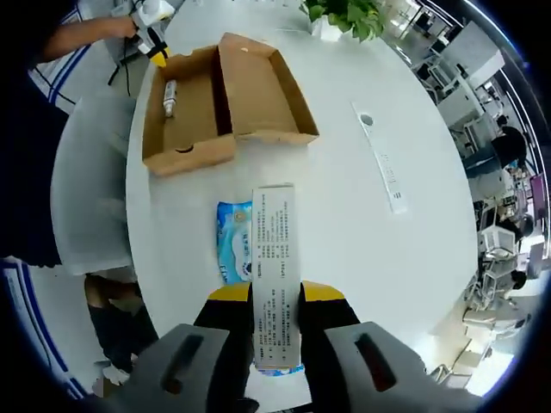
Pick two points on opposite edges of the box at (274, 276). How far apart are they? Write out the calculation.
Actual size ~ 2.7 cm
Edges: (252, 277), (300, 276)
Apparent size = sqrt((300 - 252)**2 + (277 - 276)**2) = 48 px
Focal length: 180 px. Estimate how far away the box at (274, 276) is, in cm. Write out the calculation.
Distance = focal length * actual size / apparent size = 180 * 2.7 / 48 = 10.1 cm
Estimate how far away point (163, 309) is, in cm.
25.5
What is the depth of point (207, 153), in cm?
27.4
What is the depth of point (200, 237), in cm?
29.5
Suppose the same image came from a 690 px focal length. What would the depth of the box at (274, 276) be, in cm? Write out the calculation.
Distance = focal length * actual size / apparent size = 690 * 2.7 / 48 = 38.8 cm
